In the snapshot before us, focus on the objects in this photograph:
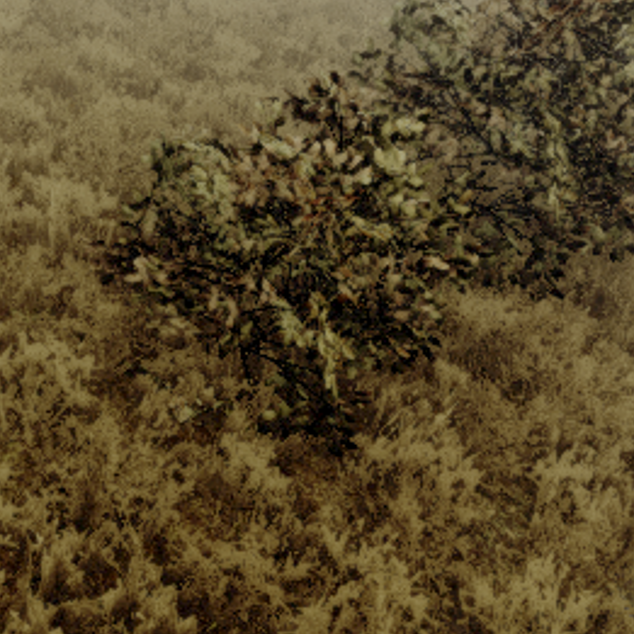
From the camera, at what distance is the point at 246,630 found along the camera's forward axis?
4.12m

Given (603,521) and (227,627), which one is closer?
(227,627)

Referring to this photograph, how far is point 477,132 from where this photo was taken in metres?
6.49

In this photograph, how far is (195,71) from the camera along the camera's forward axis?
29.6ft

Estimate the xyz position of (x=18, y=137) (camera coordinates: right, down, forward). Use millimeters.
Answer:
(-2793, -1682, 6751)

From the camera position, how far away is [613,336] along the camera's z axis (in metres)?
7.03

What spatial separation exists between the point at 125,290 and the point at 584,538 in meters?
3.12

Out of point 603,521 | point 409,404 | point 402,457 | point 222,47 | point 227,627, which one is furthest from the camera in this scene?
point 222,47

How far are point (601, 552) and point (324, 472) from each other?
1.64 meters

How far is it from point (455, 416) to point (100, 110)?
3.87 meters

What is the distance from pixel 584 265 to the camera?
315 inches

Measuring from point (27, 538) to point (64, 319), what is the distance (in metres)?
1.52

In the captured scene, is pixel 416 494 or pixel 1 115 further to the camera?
pixel 1 115

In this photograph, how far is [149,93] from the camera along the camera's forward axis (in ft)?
26.7

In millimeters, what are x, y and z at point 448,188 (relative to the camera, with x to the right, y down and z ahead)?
(1126, -1205, 7295)

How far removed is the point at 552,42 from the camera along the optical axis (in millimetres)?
5580

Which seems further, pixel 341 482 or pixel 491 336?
pixel 491 336

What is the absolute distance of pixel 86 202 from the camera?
5.58 metres

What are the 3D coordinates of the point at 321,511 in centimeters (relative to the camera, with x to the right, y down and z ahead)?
(-2, 104, 455)

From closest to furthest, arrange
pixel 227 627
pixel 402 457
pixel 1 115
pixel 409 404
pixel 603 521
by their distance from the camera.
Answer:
1. pixel 227 627
2. pixel 402 457
3. pixel 603 521
4. pixel 409 404
5. pixel 1 115

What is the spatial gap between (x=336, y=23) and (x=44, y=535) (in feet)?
28.6

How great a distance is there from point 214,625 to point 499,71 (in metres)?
4.18

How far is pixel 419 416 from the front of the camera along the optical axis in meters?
5.58
